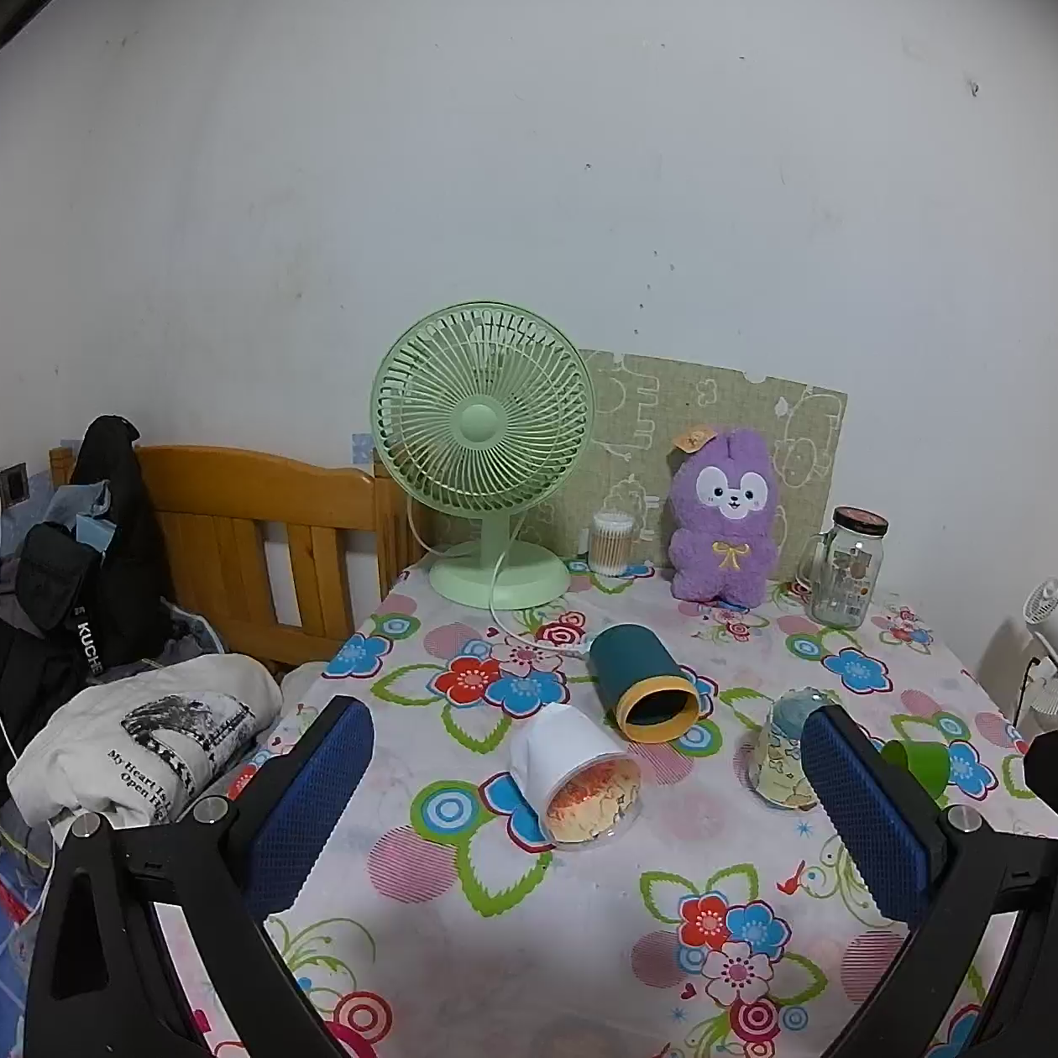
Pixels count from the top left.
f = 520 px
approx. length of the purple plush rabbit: 209 millimetres
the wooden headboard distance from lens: 689 millimetres
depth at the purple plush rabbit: 608 millimetres
